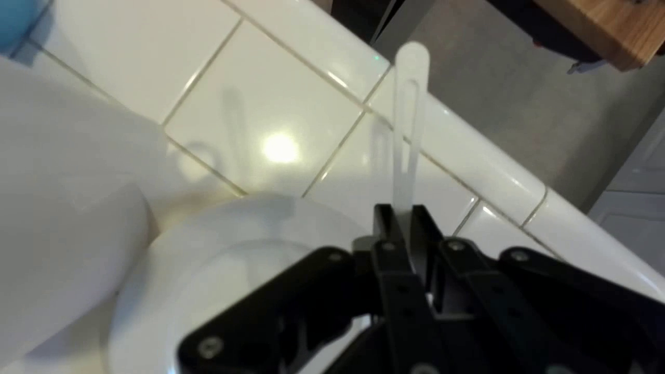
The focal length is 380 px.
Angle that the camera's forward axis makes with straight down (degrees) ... 4°
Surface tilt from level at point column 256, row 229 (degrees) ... 10°
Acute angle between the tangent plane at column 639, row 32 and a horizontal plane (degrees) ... 5°
